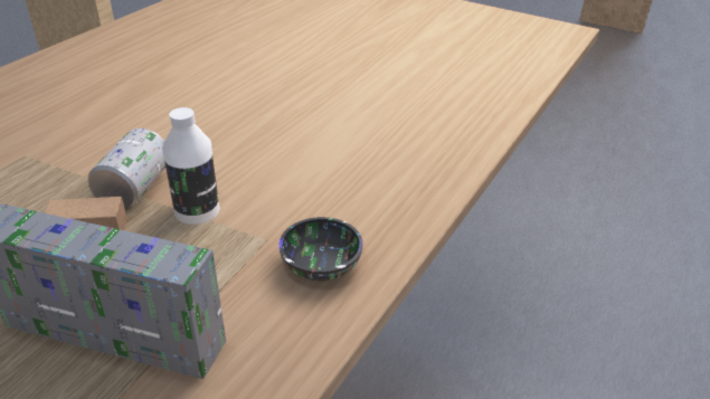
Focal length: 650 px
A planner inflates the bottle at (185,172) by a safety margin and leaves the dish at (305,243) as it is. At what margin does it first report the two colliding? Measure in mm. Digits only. 123
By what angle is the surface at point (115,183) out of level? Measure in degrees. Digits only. 90
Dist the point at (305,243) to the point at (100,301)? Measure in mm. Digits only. 283
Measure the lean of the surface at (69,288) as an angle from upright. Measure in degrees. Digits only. 0
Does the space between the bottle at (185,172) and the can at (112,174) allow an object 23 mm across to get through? yes
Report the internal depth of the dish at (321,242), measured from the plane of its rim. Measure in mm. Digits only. 29
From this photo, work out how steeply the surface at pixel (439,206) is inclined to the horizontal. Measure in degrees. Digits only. 0
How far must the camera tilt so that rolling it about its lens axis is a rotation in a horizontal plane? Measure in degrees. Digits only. 53
